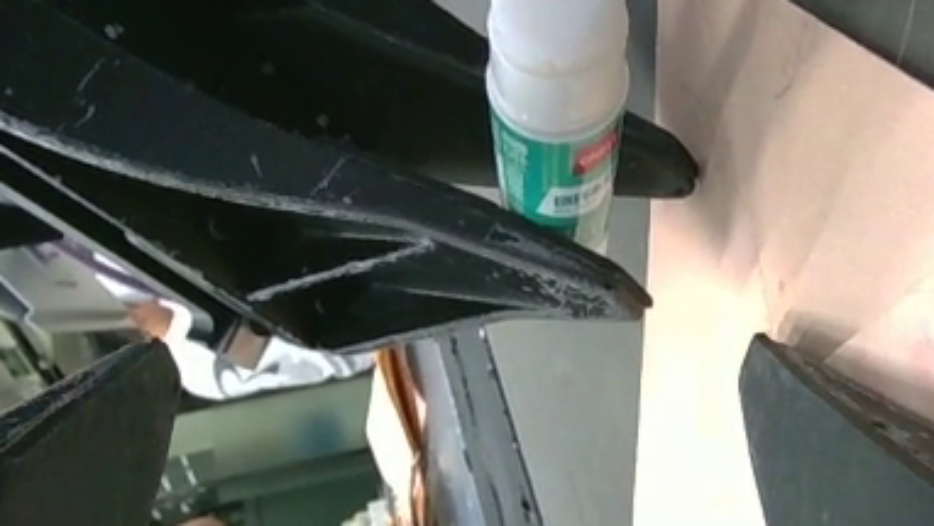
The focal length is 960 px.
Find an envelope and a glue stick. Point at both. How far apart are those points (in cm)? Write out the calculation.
Envelope: at (866, 223), depth ≈ 12.2 cm
Glue stick: at (558, 81), depth ≈ 11.8 cm
Offset across the image ≈ 4.3 cm
Depth offset = 12.2 − 11.8 = 0.4 cm
Total distance = √(offset across the image² + depth offset²) = √(4.3² + 0.4²) = 4.3 cm
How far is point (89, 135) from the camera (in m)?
0.15
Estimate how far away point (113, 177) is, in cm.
17.0
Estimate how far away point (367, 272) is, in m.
0.19
